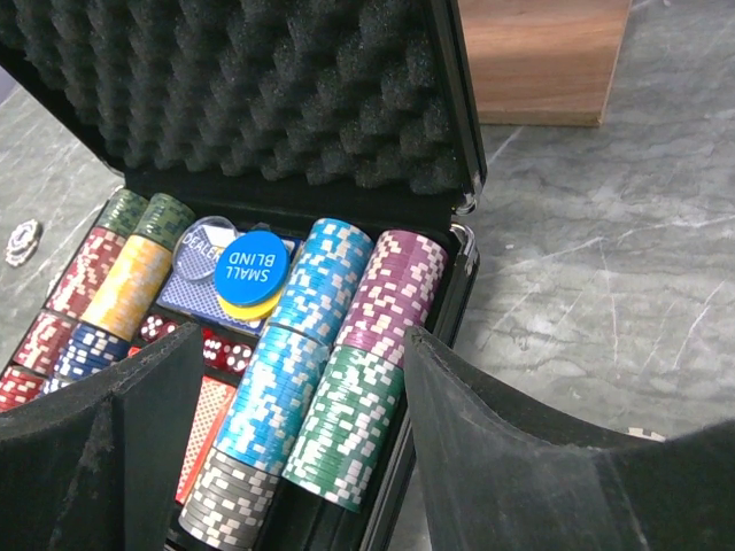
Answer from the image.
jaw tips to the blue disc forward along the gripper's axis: 12 centimeters
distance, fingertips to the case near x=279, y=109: 16 centimeters
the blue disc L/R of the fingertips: left
